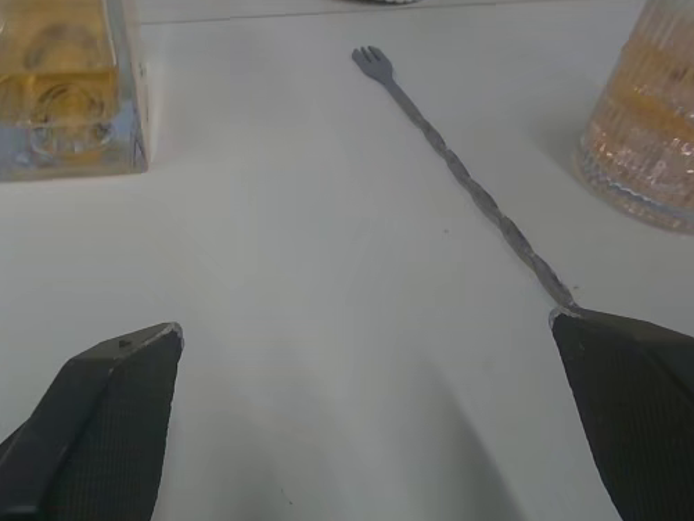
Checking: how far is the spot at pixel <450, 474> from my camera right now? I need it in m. 0.125 m
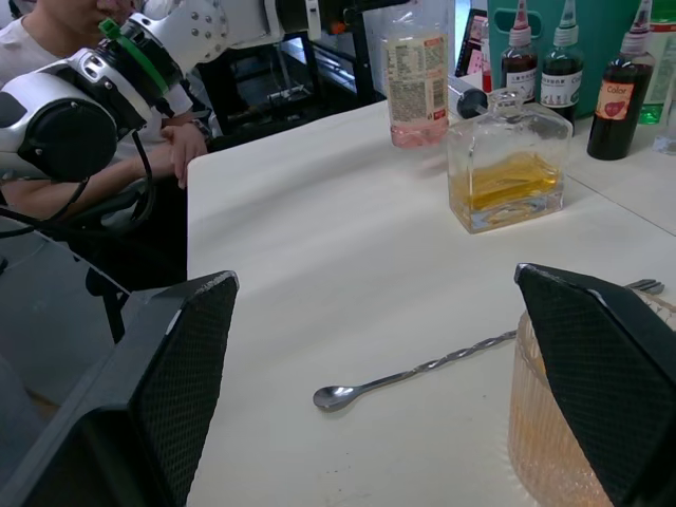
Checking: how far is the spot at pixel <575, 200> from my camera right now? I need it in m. 0.389 m
